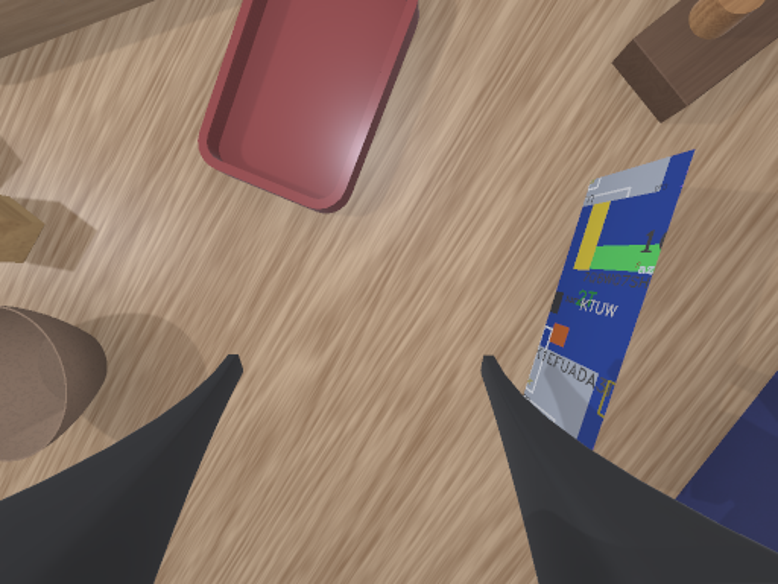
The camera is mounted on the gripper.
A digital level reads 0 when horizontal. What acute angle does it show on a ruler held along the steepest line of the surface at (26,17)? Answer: 90°
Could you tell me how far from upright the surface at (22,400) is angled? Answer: 32°
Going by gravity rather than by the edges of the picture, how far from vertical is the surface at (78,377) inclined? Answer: 19°
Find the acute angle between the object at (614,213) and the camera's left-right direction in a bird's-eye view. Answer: 75°
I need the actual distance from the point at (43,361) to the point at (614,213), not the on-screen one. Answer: 35 centimetres
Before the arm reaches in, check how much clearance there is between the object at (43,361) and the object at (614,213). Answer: 24 centimetres
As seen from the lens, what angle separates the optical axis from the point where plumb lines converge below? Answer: 7°
